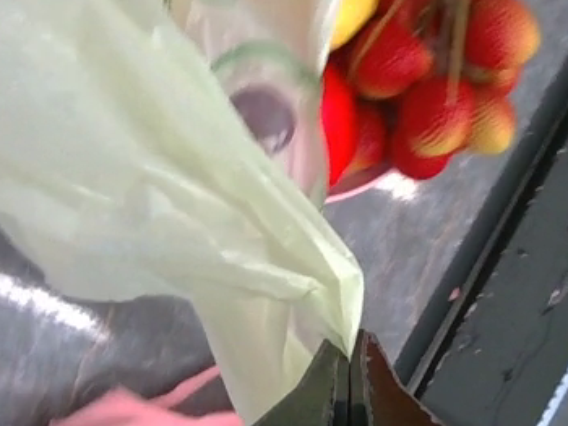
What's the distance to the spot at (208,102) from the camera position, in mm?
147 mm
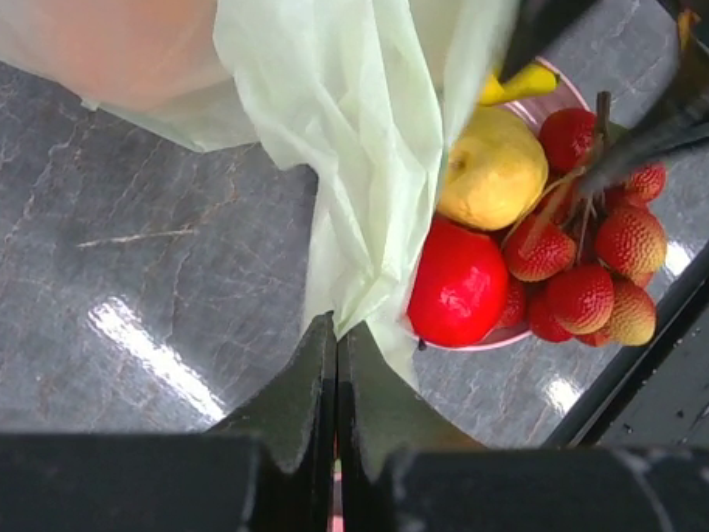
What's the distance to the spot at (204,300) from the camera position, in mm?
372 mm
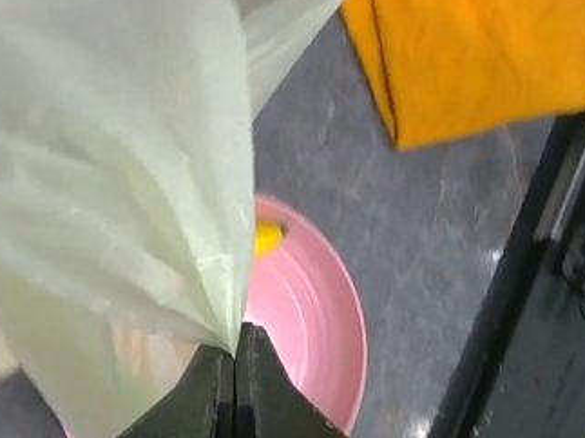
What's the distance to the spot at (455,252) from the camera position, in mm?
539 mm
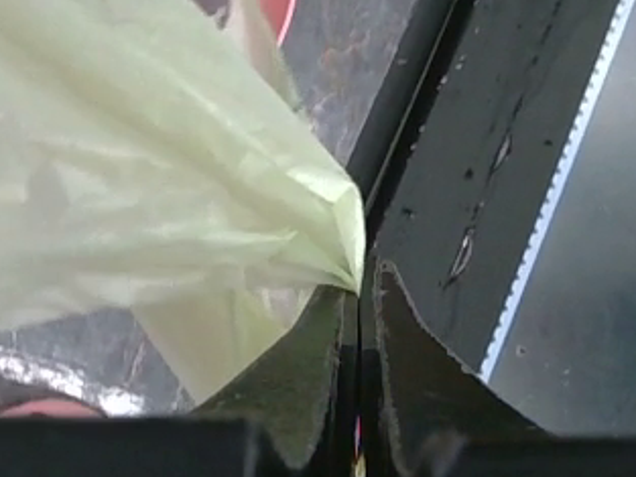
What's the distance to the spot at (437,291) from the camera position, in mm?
477 mm
